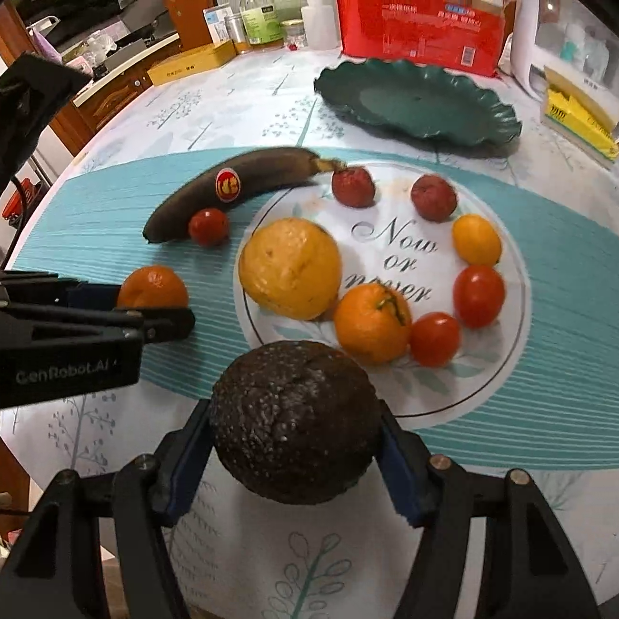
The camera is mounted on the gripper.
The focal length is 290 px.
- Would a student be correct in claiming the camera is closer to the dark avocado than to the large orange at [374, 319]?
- Yes
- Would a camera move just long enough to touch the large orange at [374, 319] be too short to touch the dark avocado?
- No
